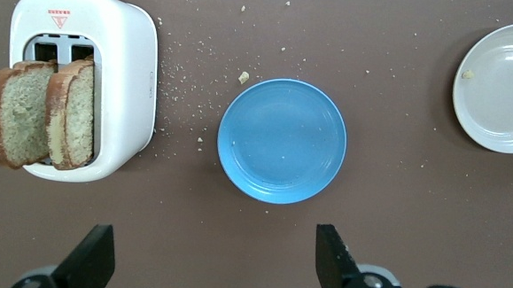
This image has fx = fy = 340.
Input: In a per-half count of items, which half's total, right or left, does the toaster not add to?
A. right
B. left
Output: A
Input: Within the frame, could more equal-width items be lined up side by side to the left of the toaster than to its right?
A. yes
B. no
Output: B
